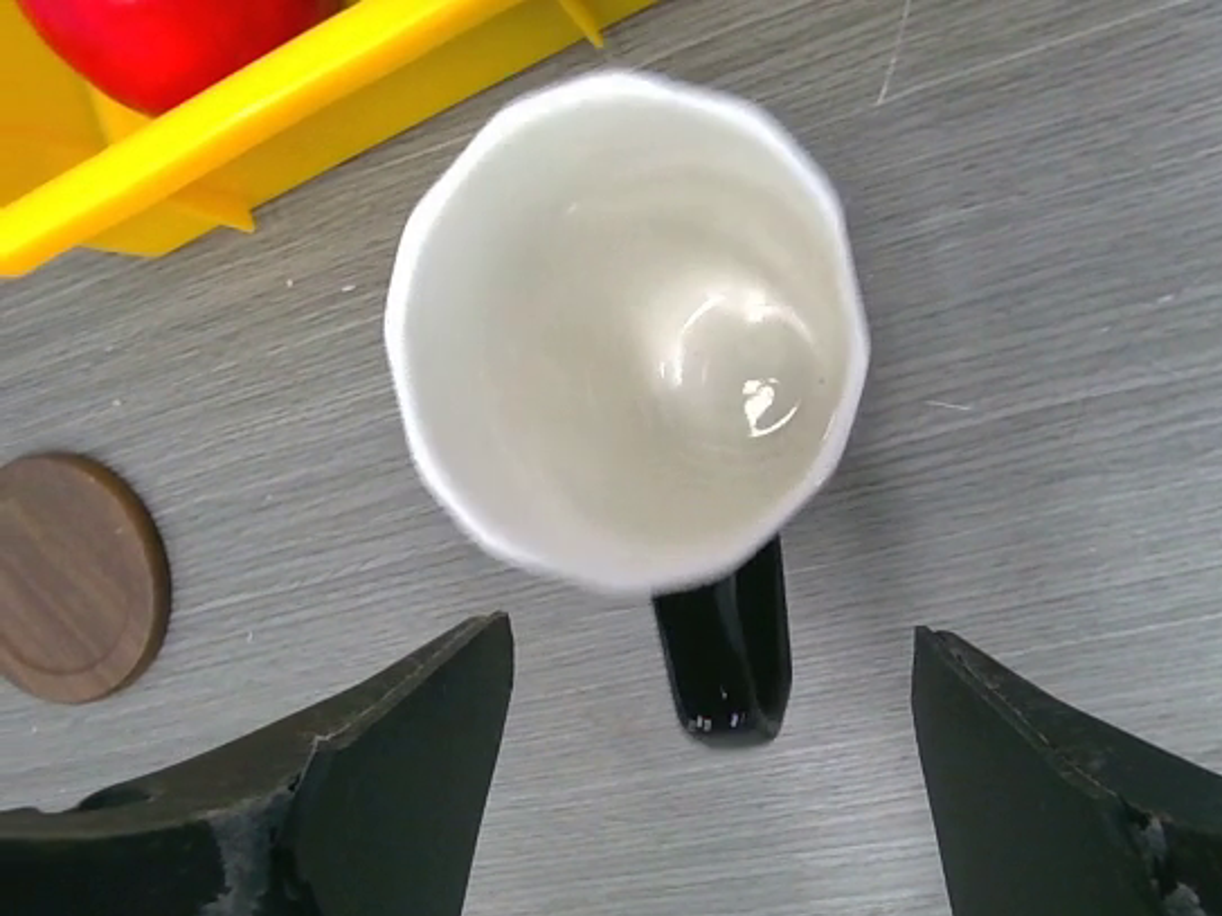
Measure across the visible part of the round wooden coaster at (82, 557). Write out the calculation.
True span ~ 8.6 cm
Opposite edges: (85, 460), (85, 701)
Span in the image = 701 - 460 = 241 px
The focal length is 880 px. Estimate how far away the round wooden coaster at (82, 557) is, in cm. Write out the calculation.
Depth = focal length * true span / span in the image = 880 * 8.6 / 241 = 31.4 cm
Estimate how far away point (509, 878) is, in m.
0.288
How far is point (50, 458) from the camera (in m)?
0.308
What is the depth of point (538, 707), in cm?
27.9
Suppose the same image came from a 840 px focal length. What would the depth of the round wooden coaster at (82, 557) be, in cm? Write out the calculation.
Depth = focal length * true span / span in the image = 840 * 8.6 / 241 = 30.0 cm
